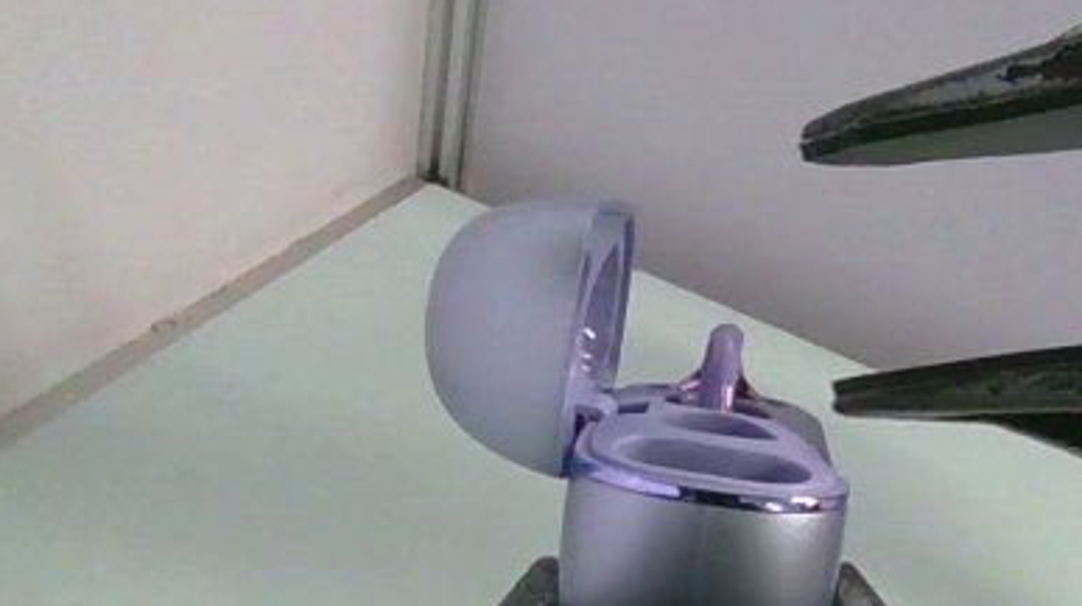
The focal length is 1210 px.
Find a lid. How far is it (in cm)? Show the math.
Pixel: (524, 316)
Edge pixels: (504, 457), (541, 202)
Apparent size = √((541 - 504)² + (457 - 202)²) = 258 px
Real size ≈ 2.6 cm
Distance from the camera = focal length · real size / apparent size = 1210 · 2.6 / 258 = 12.2 cm
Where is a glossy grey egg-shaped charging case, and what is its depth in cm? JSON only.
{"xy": [705, 498], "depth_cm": 10.7}
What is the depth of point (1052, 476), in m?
0.786
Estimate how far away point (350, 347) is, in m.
0.727
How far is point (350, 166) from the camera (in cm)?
84.1
